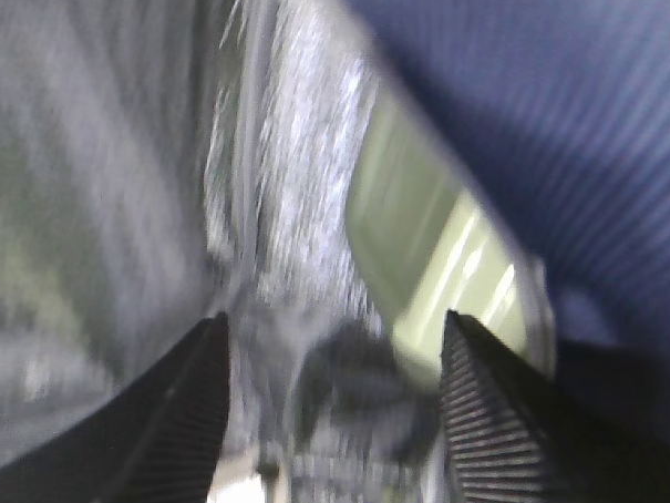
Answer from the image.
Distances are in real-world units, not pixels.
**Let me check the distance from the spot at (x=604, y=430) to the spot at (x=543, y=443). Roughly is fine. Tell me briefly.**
Roughly 1 centimeter in a straight line.

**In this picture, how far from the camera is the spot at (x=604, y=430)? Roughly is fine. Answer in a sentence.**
I'd estimate 8 centimeters.

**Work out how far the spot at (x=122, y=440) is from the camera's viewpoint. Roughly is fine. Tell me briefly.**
Looks like 7 centimeters.

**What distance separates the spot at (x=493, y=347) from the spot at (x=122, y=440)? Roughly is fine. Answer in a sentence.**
It's about 6 centimeters.

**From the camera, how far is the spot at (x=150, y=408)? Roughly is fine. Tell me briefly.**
Close to 8 centimeters.

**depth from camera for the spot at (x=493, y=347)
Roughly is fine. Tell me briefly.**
About 10 centimeters from the camera.

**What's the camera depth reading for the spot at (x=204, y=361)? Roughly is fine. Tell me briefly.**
Looks like 10 centimeters.

